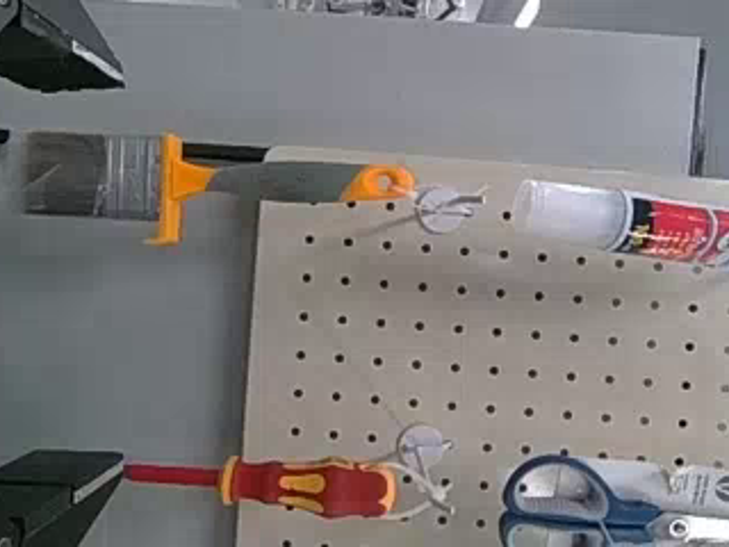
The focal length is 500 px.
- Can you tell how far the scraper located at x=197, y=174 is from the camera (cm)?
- 28.4 centimetres
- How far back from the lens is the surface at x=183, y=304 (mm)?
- 400 millimetres
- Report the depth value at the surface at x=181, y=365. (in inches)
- 15.8 inches
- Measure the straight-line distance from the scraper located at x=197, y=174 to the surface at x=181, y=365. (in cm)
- 18.6 centimetres
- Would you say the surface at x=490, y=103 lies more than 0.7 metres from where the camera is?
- No
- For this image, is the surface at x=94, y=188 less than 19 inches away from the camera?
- Yes
